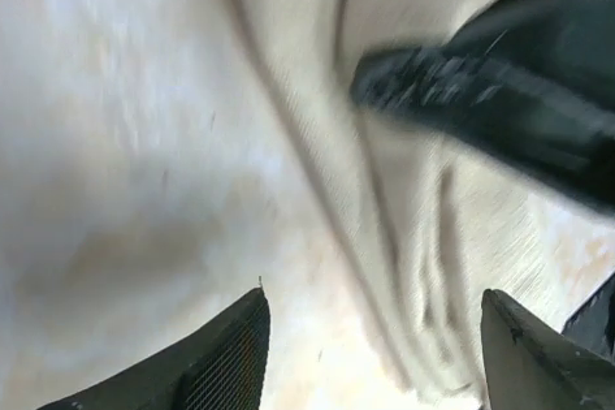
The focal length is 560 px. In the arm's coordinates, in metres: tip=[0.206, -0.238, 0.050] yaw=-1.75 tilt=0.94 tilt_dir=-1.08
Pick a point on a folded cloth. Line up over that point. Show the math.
Folded cloth: at (427, 219)
Going straight down, the gripper lands at: (283, 264)
Error right in the picture ≈ 0.055 m
Error up in the picture ≈ 0.005 m
Picture right, in the arm's axes = (cos(yaw), sin(yaw)) = (cos(-1.75), sin(-1.75)) = (-0.178, -0.984)
Picture up, in the arm's axes = (-sin(yaw), cos(yaw)) = (0.984, -0.178)
Move = error right · picture right + error up · picture up = 0.055 · (-0.178, -0.984) + 0.005 · (0.984, -0.178) = (-0.005, -0.055) m
Goal = tip + move = (0.206, -0.238) + (-0.005, -0.055) = (0.201, -0.293) m
Distance to move = √((-0.005)² + (-0.055)²) = 0.055 m
Already lined up (within 0.02 m)? 0.055 ≥ 0.02, so no
